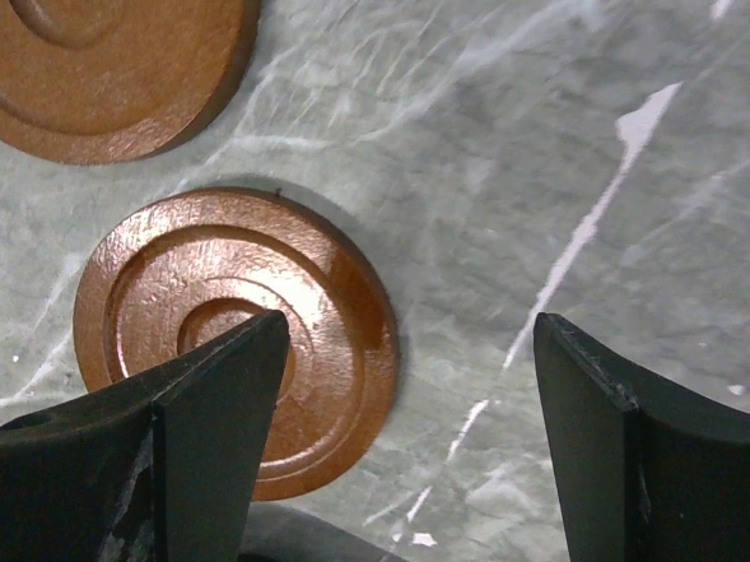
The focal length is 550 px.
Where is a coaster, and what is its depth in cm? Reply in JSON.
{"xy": [220, 255], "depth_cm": 17.5}
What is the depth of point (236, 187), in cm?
17.6
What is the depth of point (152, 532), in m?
0.079
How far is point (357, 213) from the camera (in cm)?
17.6
